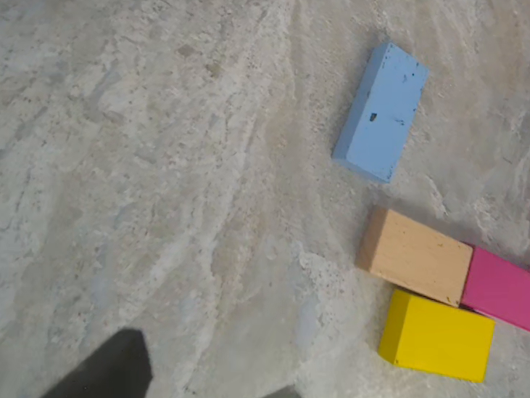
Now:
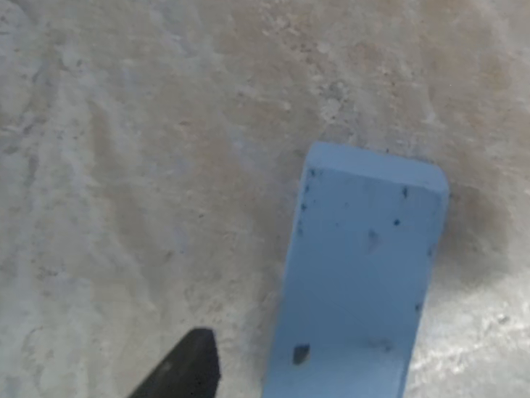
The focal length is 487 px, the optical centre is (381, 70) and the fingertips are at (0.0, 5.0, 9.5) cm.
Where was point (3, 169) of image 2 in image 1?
[249, 10]
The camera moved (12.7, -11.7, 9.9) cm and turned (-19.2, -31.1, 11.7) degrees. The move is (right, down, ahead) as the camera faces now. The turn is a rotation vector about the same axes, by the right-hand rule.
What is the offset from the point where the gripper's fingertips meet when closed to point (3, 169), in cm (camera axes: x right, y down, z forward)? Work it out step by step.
Match in image 1: (249, 10)
Lens distortion: small
With the camera's turn undone = (249, 10) rotated by (19.2, 31.1, -11.7) degrees = (492, -169)
Shift in x = 492 - 3 = 489 px
Pixels from centre = 492 - 381 = 111 px
Depth = (focal length * move right - pixels from centre * move ahead) / shift = (487 * 12.7 - 111 * 9.9) / 489 = (6184.9 - 1098.9) / 489 = 5086 / 489 = 10.4 cm
Right of the camera = (x - centre x) * depth / focal length = (3 - 381) * 10.4 / 487 = -8.1 cm
Down from the camera = (y - centre y) * depth / focal length = (169 - 70) * 10.4 / 487 = 2.1 cm
From the fingertips = (right, down, depth) - fingertips = (-8.1, 2.1, 10.4) - (0.0, 5.0, 9.5) = (-8.1, -2.9, 0.9) cm
Would the fingertips close on that exact spot? no
